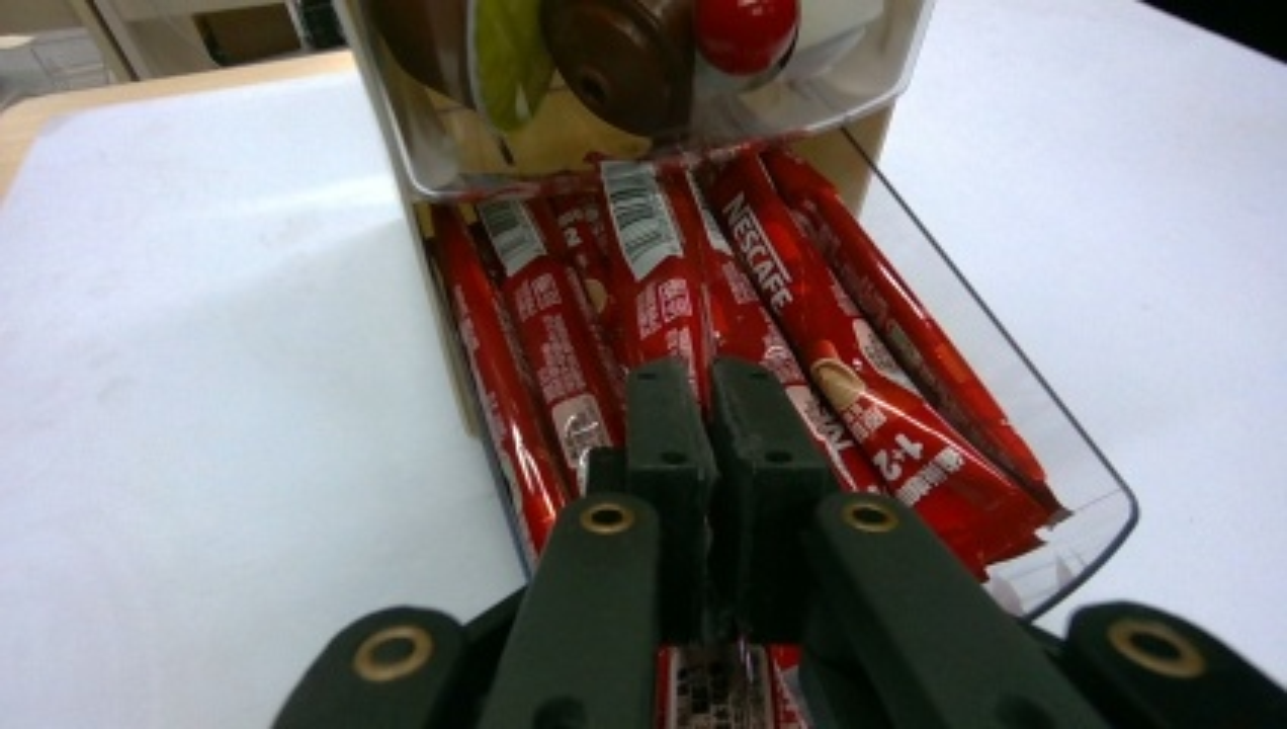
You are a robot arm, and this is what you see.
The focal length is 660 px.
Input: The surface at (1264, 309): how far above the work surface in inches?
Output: 0.0
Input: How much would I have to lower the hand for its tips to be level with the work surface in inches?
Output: 3.5
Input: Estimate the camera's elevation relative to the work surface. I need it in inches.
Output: 7.1
